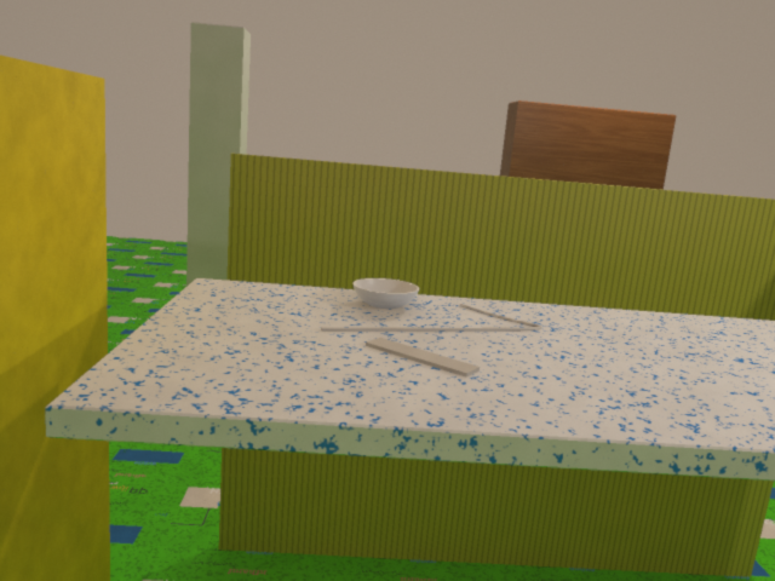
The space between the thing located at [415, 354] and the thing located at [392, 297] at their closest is 13.3cm.
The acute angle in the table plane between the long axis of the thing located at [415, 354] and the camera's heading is 55 deg.
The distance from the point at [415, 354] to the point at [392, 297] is 19.0cm.
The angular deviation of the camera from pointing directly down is 77 deg.
